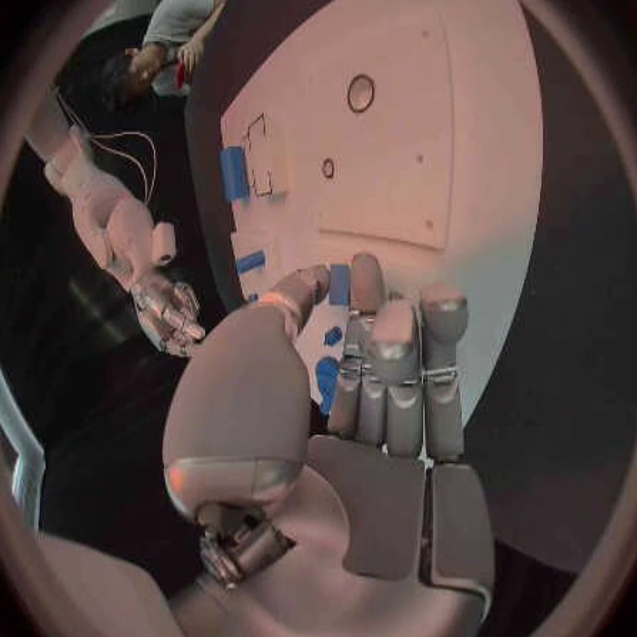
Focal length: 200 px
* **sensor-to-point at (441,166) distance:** 8 centimetres.
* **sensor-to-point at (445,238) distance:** 10 centimetres.
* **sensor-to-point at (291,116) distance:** 15 centimetres.
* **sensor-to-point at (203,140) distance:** 37 centimetres.
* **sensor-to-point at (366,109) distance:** 10 centimetres.
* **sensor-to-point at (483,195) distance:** 8 centimetres.
